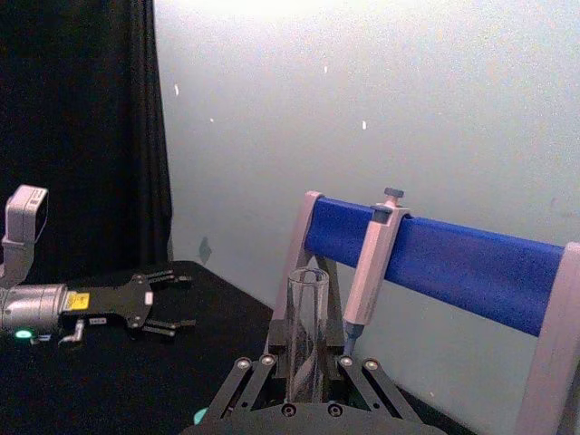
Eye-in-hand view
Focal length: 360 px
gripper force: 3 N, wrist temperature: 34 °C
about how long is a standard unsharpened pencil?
a standard unsharpened pencil is about 19 cm long.
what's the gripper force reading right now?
3 N
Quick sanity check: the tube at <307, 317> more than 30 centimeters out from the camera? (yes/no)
No.
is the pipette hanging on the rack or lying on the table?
it's hanging upright on the rack.
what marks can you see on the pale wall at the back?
a few small white specks
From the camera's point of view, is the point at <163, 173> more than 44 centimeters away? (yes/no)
Yes.
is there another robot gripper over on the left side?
yes, there's a second gripper on the left.
